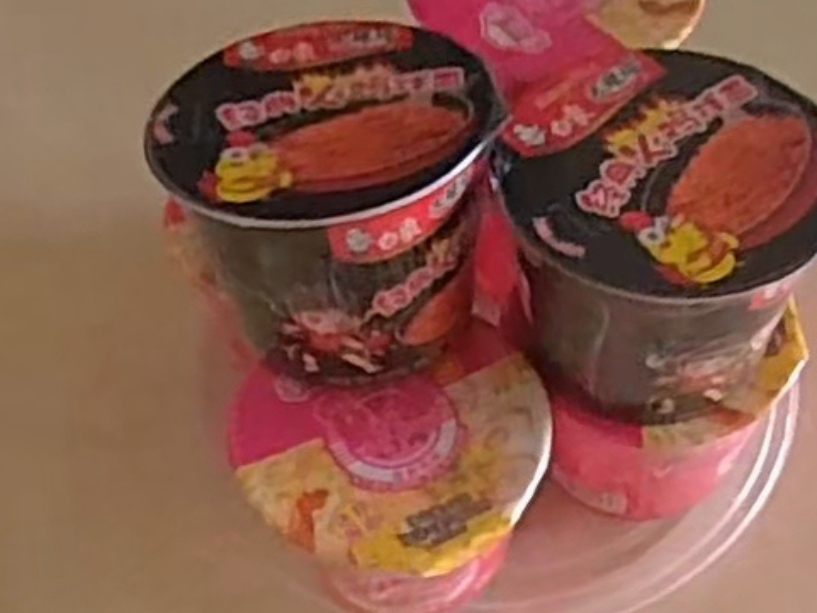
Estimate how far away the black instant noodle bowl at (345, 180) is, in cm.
35.8
